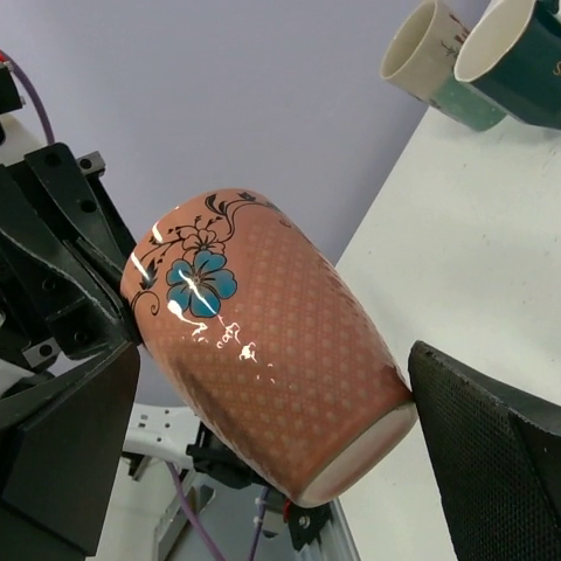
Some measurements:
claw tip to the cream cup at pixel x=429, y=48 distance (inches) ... 17
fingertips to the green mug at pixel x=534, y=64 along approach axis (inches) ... 12
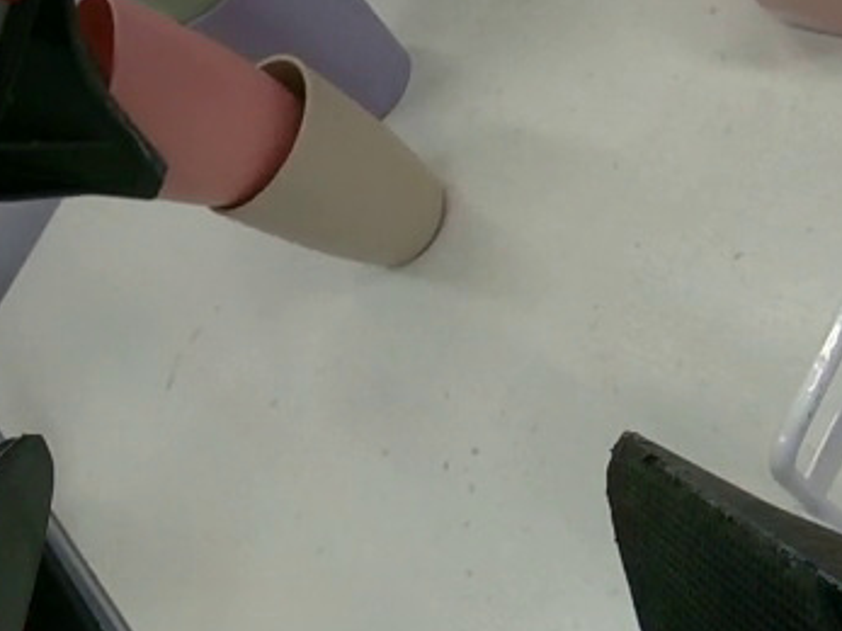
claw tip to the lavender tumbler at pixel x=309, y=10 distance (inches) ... 15
